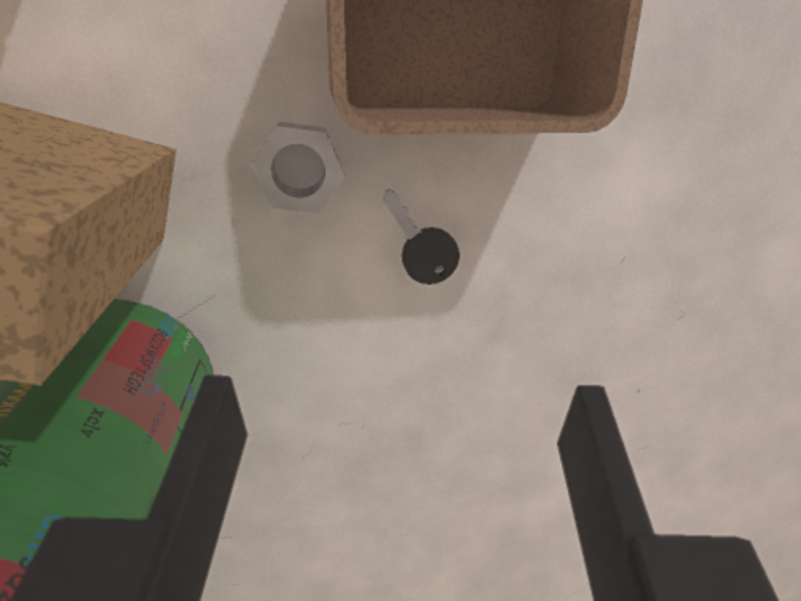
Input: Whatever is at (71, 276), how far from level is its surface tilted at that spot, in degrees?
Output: 90
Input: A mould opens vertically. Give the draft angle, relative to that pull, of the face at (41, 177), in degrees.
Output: 0
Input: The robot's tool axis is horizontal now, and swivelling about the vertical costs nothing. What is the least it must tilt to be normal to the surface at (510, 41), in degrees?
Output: 90
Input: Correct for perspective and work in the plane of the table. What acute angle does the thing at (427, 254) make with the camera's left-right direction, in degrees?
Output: 38
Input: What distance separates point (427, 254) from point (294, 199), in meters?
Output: 0.053
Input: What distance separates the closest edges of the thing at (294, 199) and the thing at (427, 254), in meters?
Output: 0.016
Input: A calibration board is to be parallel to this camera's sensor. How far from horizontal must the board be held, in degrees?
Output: 26
